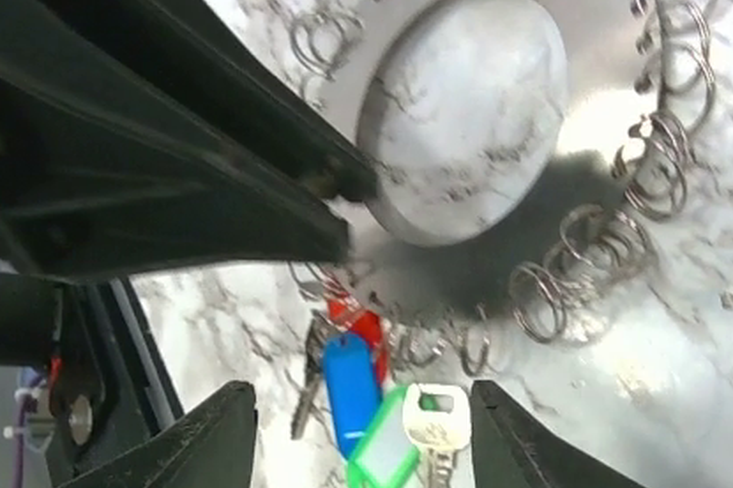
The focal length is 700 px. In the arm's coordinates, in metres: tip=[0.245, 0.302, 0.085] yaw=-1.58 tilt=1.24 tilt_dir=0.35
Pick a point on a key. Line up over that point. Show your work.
Key: at (437, 409)
Spot straight below the gripper: (545, 409)
Error right in the image ≈ -0.040 m
Error up in the image ≈ 0.002 m
Image right, in the arm's axes = (cos(yaw), sin(yaw)) = (cos(-1.58), sin(-1.58)) = (-0.009, -1.000)
Image up, in the arm's axes = (-sin(yaw), cos(yaw)) = (1.000, -0.009)
Move = error right × image right + error up × image up = -0.040 × (-0.009, -1.000) + 0.002 × (1.000, -0.009) = (0.002, 0.040) m
Target = tip + move = (0.245, 0.302) + (0.002, 0.040) = (0.247, 0.342) m
Distance to move = √(0.002² + 0.040²) = 0.040 m
Already lined up (within 0.02 m)? 0.040 ≥ 0.02, so no
